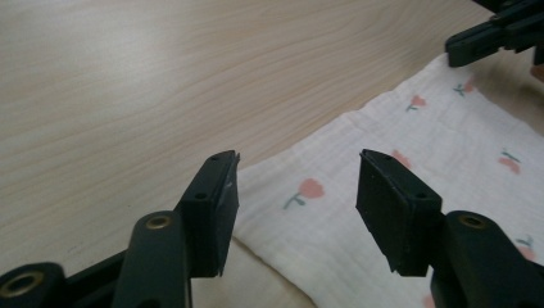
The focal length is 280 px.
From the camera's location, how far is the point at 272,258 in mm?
145

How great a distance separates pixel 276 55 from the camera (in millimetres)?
247

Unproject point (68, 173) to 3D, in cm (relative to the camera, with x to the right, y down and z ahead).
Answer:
(-10.8, 1.0, 14.7)

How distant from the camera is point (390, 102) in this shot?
0.799ft

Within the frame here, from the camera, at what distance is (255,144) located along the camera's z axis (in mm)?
186

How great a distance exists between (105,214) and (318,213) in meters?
0.115

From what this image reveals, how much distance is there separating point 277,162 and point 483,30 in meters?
0.232

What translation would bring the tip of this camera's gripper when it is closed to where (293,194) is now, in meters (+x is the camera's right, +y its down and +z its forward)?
(0.003, 0.017, 0.056)

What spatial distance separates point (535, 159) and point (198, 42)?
1.012 ft

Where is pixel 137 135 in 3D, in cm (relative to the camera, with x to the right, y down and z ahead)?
(-8.2, -1.2, 16.9)

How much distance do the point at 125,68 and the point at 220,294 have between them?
0.166 meters

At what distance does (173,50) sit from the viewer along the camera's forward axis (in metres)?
0.221

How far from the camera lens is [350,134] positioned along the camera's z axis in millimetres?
209

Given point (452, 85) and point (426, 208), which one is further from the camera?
point (452, 85)

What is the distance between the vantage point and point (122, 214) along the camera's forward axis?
14.1cm

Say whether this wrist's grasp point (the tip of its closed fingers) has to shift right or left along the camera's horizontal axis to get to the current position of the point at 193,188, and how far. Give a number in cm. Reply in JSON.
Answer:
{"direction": "left", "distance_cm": 3.2}

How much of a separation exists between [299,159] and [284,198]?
0.100ft

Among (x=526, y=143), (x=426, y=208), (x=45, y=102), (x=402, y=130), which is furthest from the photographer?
(x=526, y=143)

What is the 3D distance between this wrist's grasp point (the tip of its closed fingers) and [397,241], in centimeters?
4.8

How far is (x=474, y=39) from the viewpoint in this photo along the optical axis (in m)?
0.246

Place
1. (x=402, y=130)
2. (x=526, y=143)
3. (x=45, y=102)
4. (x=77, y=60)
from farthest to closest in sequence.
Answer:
(x=526, y=143)
(x=402, y=130)
(x=77, y=60)
(x=45, y=102)

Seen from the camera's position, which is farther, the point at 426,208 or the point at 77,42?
the point at 77,42

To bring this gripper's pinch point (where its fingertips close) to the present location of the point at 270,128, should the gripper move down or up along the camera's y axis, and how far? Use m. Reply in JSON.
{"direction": "up", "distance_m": 0.025}

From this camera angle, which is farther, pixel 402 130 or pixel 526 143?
pixel 526 143

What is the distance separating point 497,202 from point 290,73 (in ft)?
0.609

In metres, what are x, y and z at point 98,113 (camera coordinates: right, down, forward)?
(-0.108, -0.025, 0.172)

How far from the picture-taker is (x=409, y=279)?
15.6 cm
